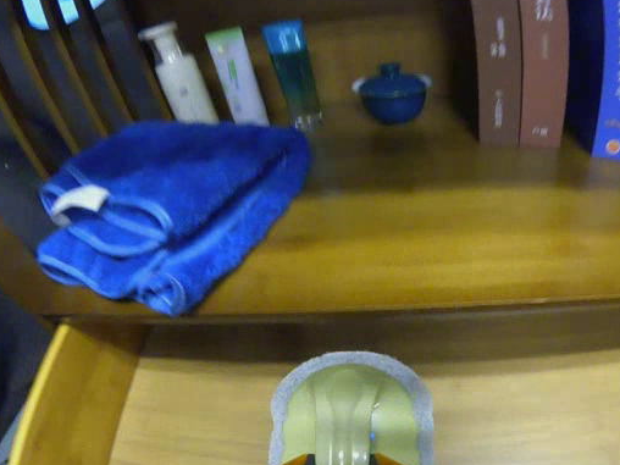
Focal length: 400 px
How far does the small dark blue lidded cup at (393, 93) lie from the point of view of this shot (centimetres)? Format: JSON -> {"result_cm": 34.2}
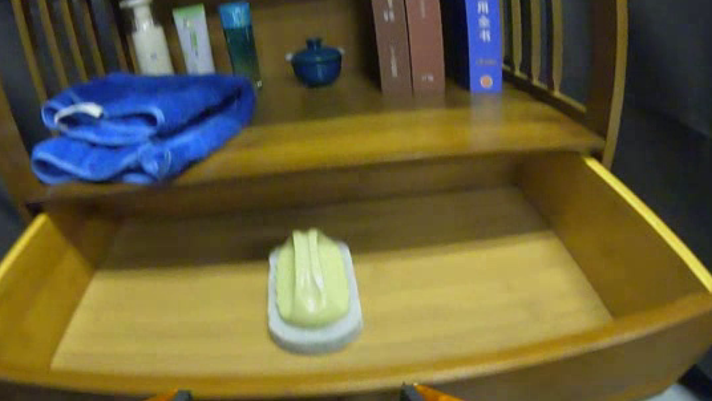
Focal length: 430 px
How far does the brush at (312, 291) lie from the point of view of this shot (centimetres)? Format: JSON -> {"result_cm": 33.2}
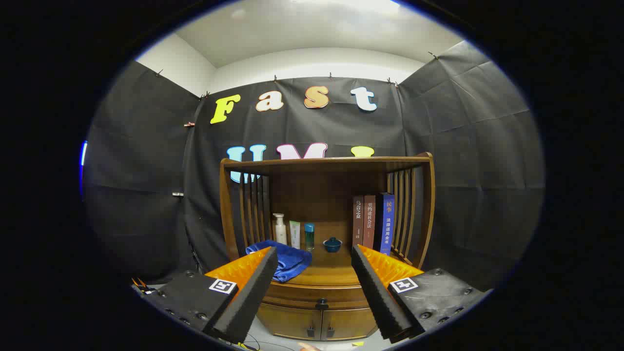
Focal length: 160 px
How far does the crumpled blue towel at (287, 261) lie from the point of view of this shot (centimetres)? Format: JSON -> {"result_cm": 41.2}
